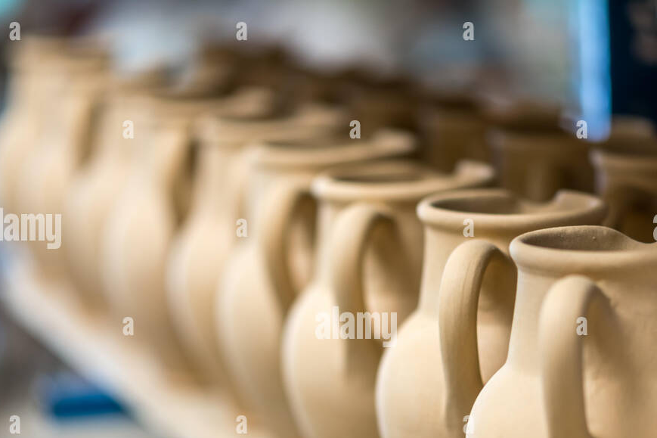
* **depth reading for the spot at [302, 343]:** 1.2m
* **more distant: the pitcher neck located at [631, 321] or the spot at [282, 194]:** The spot at [282, 194]
* **which farther the pitcher rim located at [605, 257] or the spot at [381, 194]:** The spot at [381, 194]
